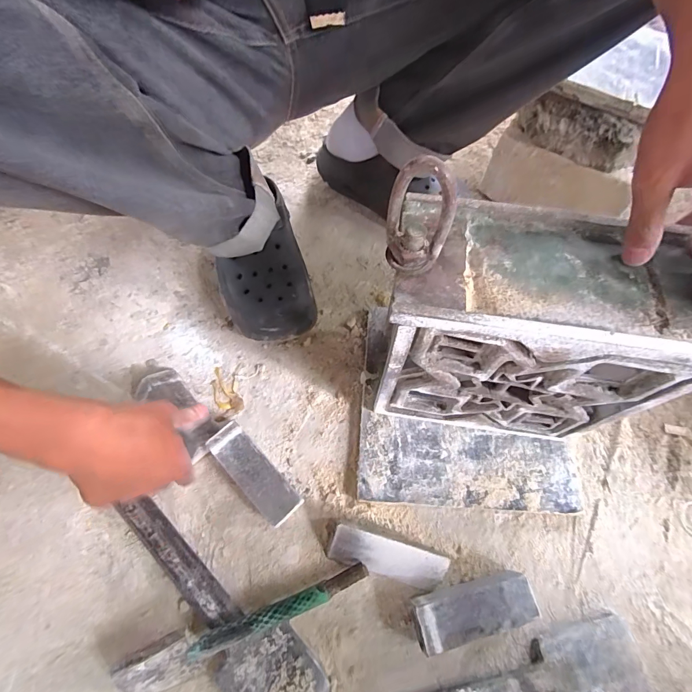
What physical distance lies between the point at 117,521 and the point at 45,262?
40.2 centimetres

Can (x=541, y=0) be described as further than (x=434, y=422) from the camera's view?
No

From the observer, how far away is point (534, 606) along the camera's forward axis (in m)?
0.351

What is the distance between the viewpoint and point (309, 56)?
1.228 ft

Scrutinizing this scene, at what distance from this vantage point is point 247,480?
0.385 metres

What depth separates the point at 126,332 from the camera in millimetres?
499

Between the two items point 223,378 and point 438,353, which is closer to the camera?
point 438,353

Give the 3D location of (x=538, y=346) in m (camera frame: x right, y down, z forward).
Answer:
(0.133, 0.000, 0.257)

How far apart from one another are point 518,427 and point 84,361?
0.538 metres

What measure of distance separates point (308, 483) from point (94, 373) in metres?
0.303

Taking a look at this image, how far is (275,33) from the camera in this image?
0.351 metres

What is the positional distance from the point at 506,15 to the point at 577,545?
21.19 inches

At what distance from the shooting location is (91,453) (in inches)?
10.56

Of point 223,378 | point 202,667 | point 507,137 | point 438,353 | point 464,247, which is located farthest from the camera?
point 507,137

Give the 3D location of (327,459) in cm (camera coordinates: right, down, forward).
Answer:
(-2.1, 13.3, 43.7)

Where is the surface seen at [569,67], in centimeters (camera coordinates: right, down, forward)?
(21.8, -27.1, 36.3)

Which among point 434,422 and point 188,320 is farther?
point 188,320

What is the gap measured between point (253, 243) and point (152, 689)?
447mm

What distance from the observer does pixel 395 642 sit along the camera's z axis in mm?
372

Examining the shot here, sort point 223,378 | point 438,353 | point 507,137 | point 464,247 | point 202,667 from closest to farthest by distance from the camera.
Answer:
point 464,247
point 438,353
point 202,667
point 223,378
point 507,137

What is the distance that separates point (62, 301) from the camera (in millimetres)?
517

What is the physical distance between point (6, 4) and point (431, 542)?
500 millimetres

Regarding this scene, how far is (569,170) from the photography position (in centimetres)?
51.2
